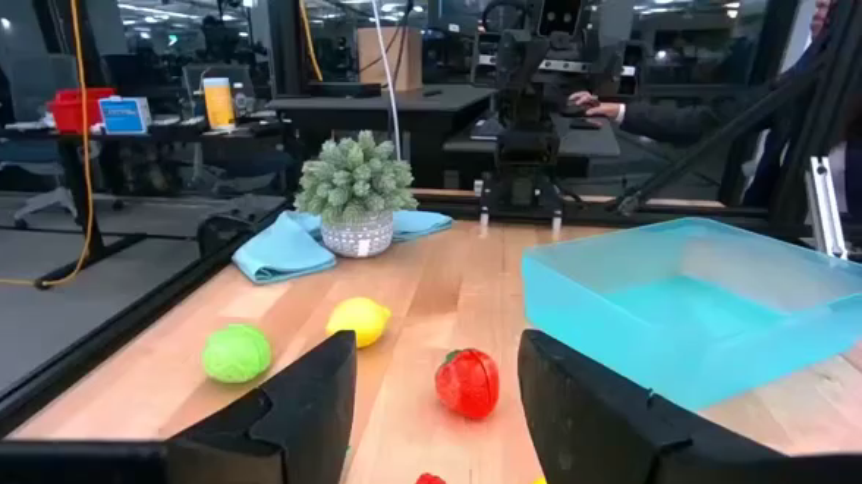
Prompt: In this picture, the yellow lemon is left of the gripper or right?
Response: Confirmed: left.

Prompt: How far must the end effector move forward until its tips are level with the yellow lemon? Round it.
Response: Around 27 centimetres to go.

